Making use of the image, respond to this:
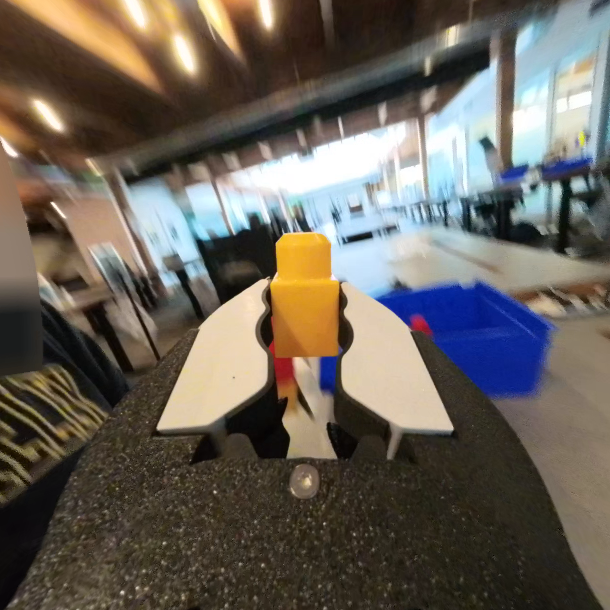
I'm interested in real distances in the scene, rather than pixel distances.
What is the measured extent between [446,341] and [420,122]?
19.597ft

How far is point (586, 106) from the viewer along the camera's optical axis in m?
4.049

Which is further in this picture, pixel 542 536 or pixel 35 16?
pixel 35 16

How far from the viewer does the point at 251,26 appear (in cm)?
332.5

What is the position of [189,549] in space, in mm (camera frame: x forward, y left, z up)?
(40, 18, -39)

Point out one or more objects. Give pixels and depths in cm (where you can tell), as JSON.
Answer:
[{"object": "blue bin", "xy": [478, 330]}, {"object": "red block", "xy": [419, 321], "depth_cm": 47.9}]

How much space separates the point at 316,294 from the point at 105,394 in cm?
35.4

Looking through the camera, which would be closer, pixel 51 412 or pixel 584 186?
pixel 51 412

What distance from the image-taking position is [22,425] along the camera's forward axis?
0.216 m

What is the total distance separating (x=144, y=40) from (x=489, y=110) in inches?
205.63

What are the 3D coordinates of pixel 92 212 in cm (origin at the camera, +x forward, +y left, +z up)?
(468.9, 389.7, 169.1)

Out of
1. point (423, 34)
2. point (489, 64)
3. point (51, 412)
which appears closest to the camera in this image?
point (51, 412)

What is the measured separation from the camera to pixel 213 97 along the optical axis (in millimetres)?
4159

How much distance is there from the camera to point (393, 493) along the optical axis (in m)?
0.047

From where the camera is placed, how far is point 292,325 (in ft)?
0.399

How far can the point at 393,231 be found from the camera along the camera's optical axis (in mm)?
2838

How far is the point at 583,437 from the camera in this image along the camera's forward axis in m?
0.272

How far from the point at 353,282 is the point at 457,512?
0.910 metres
